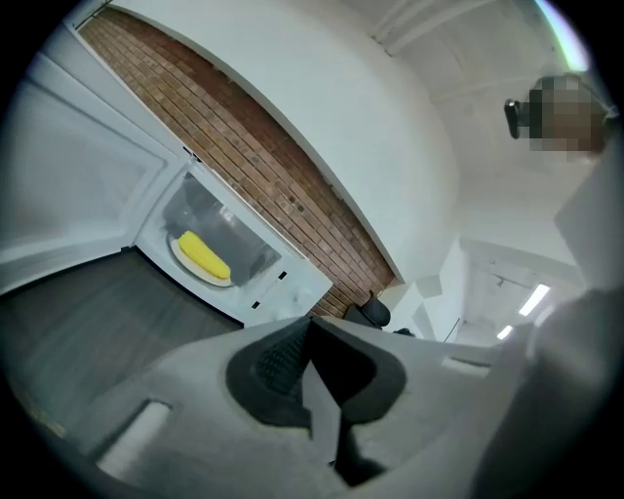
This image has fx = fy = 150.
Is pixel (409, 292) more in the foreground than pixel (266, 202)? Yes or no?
No.
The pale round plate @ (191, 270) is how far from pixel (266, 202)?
About 547 millimeters.
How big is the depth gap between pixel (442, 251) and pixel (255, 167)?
About 694 millimeters.
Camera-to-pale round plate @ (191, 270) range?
About 269 millimeters.
